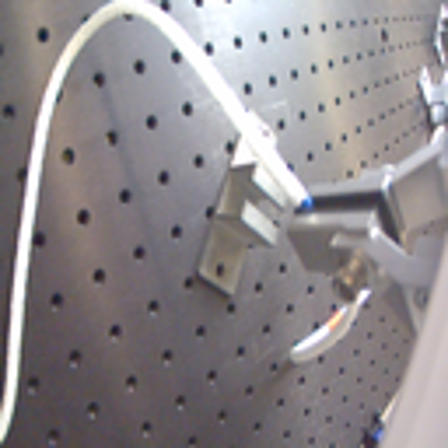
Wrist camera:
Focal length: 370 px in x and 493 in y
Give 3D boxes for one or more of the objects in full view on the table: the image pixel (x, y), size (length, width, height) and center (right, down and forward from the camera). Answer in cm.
1. metal bracket: [239, 222]; [7.0, 3.1, 2.8]; [1.4, -0.2, 22.3] cm

